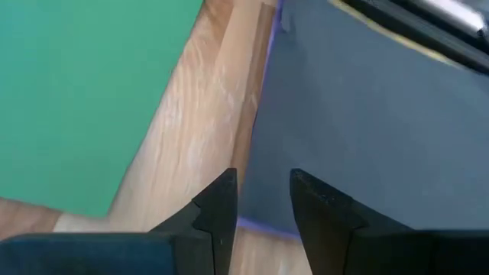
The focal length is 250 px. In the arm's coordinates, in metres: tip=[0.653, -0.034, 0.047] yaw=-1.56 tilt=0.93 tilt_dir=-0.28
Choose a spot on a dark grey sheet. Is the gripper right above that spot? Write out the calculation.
Dark grey sheet: pixel (372, 118)
Spot straight below the gripper: (239, 202)
Error right in the picture ≈ 0.108 m
Error up in the picture ≈ 0.075 m
Picture right, in the arm's axes = (cos(yaw), sin(yaw)) = (cos(-1.56), sin(-1.56)) = (0.011, -1.000)
Picture up, in the arm's axes = (-sin(yaw), cos(yaw)) = (1.000, 0.011)
Move = error right · picture right + error up · picture up = 0.108 · (0.011, -1.000) + 0.075 · (1.000, 0.011) = (0.076, -0.107) m
New position = tip + move = (0.653, -0.034) + (0.076, -0.107) = (0.729, -0.141) m
Distance to move = √(0.076² + (-0.107)²) = 0.131 m
Lined up (within 0.02 m)? 0.131 ≥ 0.02, so no
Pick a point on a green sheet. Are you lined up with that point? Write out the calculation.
Green sheet: pixel (90, 50)
Spot straight below the gripper: (239, 202)
Error right in the picture ≈ -0.096 m
Error up in the picture ≈ 0.080 m
Picture right, in the arm's axes = (cos(yaw), sin(yaw)) = (cos(-1.56), sin(-1.56)) = (0.011, -1.000)
Picture up, in the arm's axes = (-sin(yaw), cos(yaw)) = (1.000, 0.011)
Move = error right · picture right + error up · picture up = -0.096 · (0.011, -1.000) + 0.080 · (1.000, 0.011) = (0.079, 0.097) m
New position = tip + move = (0.653, -0.034) + (0.079, 0.097) = (0.732, 0.063) m
Distance to move = √(0.079² + 0.097²) = 0.125 m
Lined up (within 0.02 m)? 0.125 ≥ 0.02, so no
